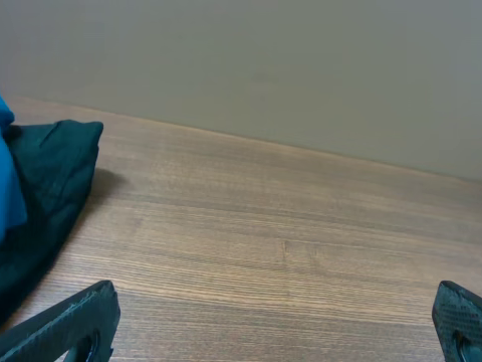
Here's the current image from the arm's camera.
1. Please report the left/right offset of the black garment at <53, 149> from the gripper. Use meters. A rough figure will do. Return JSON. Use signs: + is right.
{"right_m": -0.23}
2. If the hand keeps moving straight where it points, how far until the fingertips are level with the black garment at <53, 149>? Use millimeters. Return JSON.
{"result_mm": 246}
